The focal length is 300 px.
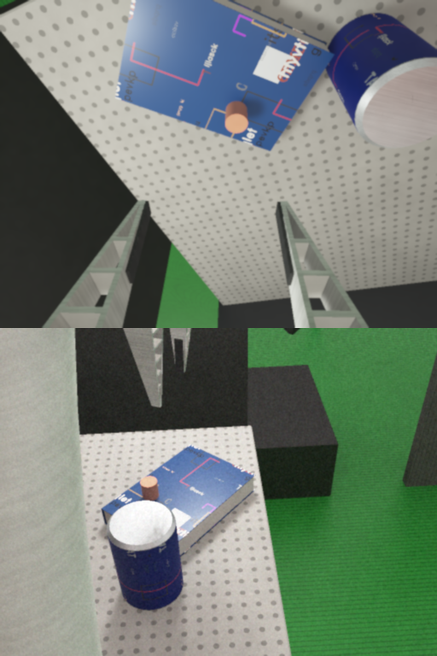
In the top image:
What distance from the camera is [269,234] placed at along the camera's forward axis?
50.2cm

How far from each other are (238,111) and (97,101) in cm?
17.0

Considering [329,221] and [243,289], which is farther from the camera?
[243,289]

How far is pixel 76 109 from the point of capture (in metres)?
0.354

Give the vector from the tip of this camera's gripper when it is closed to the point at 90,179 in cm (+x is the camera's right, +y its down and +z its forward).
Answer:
(-26.8, 1.0, 46.7)

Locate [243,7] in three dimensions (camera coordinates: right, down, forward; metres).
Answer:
(0.023, -0.143, 0.271)

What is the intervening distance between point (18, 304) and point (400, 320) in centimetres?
64.2

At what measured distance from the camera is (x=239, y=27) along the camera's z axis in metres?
0.257

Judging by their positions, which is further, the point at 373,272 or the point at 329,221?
the point at 373,272

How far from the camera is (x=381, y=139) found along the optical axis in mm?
230

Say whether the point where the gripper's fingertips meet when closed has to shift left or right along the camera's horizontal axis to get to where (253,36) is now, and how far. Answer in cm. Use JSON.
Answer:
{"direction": "right", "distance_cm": 3.3}

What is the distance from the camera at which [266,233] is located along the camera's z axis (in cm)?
49.9

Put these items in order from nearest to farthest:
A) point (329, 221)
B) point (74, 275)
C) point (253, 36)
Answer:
point (253, 36), point (329, 221), point (74, 275)

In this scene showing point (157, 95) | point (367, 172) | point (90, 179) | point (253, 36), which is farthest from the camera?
point (90, 179)

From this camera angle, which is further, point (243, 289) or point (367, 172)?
point (243, 289)

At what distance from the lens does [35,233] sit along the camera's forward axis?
0.479 meters

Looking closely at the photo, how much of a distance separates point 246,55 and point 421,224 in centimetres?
40.1

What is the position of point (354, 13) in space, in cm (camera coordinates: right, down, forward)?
(12.4, -13.8, 27.2)

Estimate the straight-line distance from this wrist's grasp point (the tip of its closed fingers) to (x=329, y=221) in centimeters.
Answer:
36.3

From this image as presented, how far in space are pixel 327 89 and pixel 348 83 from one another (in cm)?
9.1

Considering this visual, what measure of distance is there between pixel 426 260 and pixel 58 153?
27.76 inches

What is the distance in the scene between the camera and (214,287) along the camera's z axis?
0.639m

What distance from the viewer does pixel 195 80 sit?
0.954ft

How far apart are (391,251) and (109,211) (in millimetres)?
567

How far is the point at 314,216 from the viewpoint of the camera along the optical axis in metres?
0.466

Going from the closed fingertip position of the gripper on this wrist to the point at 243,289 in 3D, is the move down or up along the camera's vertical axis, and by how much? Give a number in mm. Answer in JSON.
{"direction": "down", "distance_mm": 244}

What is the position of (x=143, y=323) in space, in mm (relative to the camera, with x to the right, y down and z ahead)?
(-174, 366, 683)
